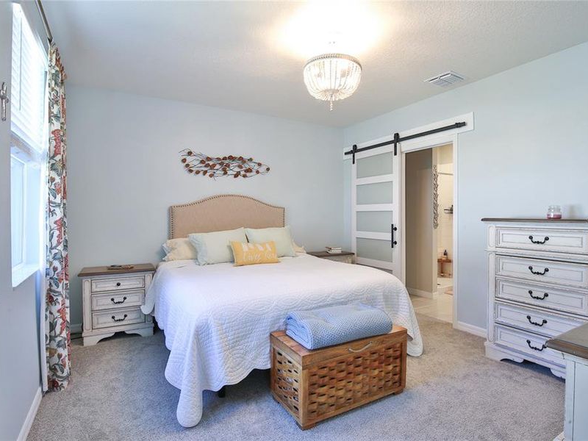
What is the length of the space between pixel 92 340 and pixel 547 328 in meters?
3.70

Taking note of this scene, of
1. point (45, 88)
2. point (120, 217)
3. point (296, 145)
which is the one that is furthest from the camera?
point (296, 145)

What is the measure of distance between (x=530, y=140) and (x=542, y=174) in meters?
0.32

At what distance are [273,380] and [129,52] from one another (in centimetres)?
270

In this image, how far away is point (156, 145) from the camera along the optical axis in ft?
12.2

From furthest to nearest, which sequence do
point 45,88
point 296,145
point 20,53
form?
point 296,145 > point 45,88 > point 20,53

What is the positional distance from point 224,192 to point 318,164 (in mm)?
1478

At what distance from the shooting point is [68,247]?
3359mm

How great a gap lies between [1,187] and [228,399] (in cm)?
168

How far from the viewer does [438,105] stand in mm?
3661

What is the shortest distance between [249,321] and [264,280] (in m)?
0.49

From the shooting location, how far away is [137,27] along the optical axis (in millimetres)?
2347

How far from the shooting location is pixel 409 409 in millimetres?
2031

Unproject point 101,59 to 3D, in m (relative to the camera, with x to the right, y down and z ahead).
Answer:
(-1.62, -1.35, 2.83)

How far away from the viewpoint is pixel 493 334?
274 centimetres

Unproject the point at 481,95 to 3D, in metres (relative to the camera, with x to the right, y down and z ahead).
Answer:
(1.80, -1.20, 3.26)

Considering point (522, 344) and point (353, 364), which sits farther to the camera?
point (522, 344)

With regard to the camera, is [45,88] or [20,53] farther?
[45,88]

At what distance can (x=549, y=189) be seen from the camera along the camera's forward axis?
9.21 ft

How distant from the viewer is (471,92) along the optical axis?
334 centimetres

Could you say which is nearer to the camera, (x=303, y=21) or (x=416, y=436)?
(x=416, y=436)

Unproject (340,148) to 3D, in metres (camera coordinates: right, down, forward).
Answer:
(0.69, -1.06, 5.02)

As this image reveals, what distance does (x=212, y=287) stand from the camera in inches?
90.6
